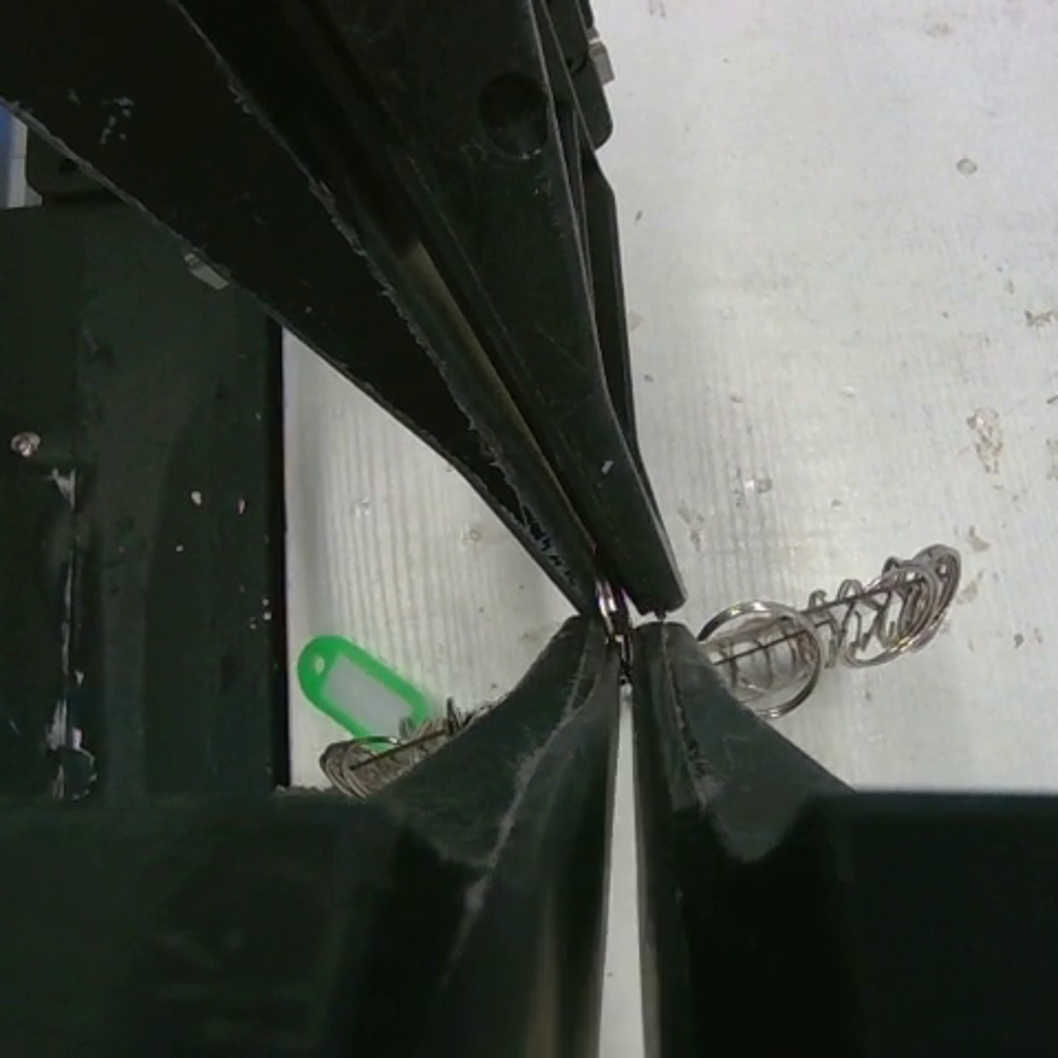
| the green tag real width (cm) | 2 |
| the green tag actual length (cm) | 4 |
